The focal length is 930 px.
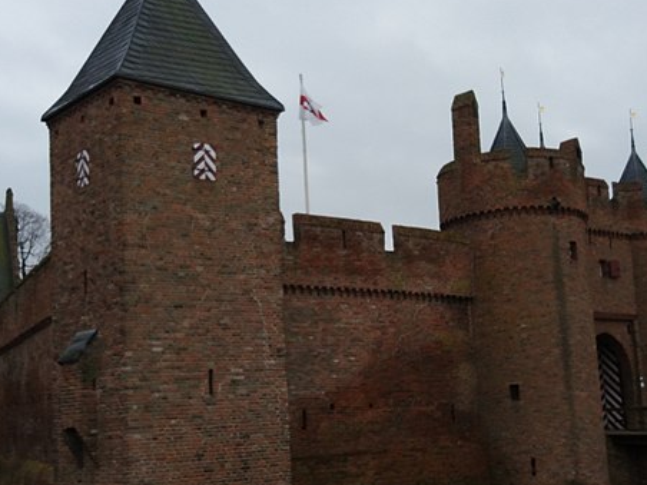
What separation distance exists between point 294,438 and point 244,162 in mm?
5406

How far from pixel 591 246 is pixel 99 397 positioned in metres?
13.4

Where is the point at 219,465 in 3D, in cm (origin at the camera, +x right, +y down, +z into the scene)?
(-145, 312, 1294)

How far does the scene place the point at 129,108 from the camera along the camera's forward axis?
13175 mm

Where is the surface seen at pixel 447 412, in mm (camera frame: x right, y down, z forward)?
(2532, 3483, 18895)

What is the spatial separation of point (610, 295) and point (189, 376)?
1264 centimetres

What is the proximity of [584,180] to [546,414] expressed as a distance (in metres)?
5.88

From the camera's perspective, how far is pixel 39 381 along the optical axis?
20787mm

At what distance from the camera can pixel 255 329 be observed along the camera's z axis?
13.6 meters

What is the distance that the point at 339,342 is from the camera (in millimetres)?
17565

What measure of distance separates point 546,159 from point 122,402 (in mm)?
11159

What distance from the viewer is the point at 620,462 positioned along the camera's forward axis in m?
20.2

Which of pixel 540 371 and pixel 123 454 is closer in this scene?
pixel 123 454

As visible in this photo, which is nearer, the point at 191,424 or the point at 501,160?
the point at 191,424

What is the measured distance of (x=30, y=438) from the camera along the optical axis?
2166 cm

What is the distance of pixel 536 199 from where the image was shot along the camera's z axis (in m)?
19.4

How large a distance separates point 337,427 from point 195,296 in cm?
525

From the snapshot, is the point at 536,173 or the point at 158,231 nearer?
the point at 158,231

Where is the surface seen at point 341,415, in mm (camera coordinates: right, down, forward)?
(334, 3236, 17280)

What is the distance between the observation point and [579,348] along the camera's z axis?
18903 millimetres

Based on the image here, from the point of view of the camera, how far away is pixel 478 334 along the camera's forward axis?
19629 mm
